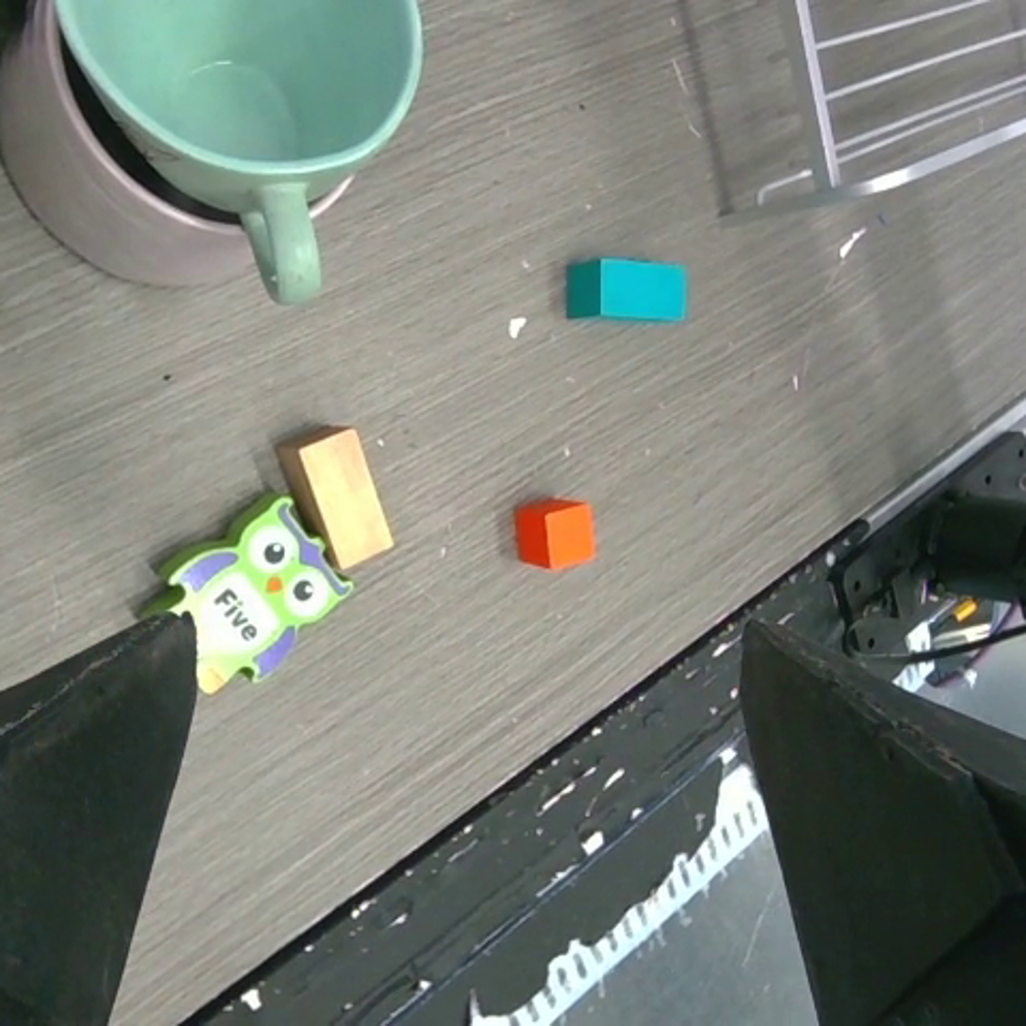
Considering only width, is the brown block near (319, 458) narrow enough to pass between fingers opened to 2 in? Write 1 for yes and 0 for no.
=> 1
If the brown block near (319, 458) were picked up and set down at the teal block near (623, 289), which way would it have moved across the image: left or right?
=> Right
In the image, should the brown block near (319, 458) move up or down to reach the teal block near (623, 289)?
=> Up
